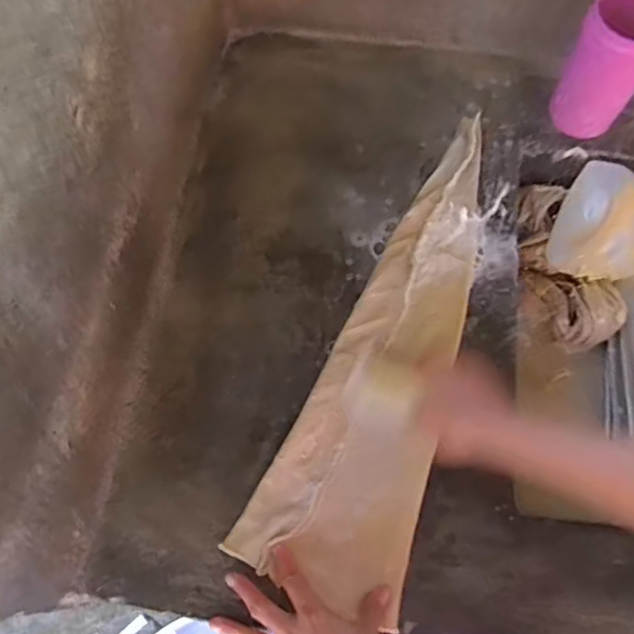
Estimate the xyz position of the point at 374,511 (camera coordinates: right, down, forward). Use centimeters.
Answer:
(5.2, 17.9, 53.5)

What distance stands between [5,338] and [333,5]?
0.564 m

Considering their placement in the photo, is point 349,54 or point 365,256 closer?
point 365,256

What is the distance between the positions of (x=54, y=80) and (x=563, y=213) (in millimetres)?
565

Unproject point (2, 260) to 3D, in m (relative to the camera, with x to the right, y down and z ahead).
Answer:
(-0.186, -0.033, 0.343)

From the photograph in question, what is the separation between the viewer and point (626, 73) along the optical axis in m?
0.612

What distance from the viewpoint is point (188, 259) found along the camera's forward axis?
2.100 ft

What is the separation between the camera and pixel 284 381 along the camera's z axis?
1.938 ft

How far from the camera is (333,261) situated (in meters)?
0.642

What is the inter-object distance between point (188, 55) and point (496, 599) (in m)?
0.619

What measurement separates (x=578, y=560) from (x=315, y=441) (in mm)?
259

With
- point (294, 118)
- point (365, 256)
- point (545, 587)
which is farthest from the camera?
point (294, 118)

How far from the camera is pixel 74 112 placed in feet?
1.350

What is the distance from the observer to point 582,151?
0.708 metres

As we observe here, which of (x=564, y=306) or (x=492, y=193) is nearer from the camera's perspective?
(x=492, y=193)

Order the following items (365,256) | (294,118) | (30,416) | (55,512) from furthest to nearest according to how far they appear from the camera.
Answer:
1. (294,118)
2. (365,256)
3. (55,512)
4. (30,416)

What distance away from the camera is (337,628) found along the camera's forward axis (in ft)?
1.489

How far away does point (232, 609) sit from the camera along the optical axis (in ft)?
1.658

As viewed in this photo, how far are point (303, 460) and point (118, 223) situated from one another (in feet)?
0.906

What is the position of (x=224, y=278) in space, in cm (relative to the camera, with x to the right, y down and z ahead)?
(-10.1, -4.0, 63.4)

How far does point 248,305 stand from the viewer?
62.4cm

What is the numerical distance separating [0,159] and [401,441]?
394mm

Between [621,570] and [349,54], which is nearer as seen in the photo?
[621,570]
